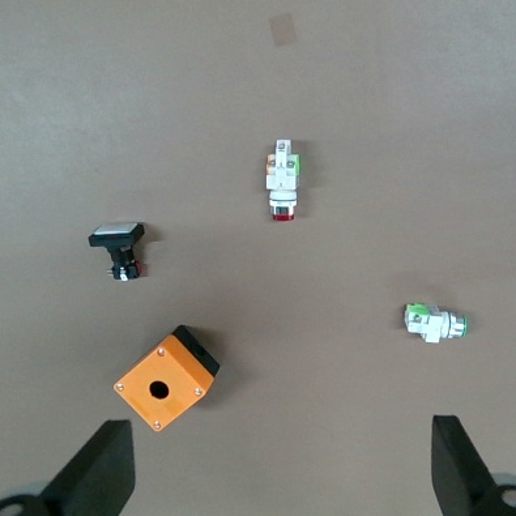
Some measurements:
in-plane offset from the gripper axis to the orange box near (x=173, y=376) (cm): left 14.4, down 11.8
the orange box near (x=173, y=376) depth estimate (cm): 53.8
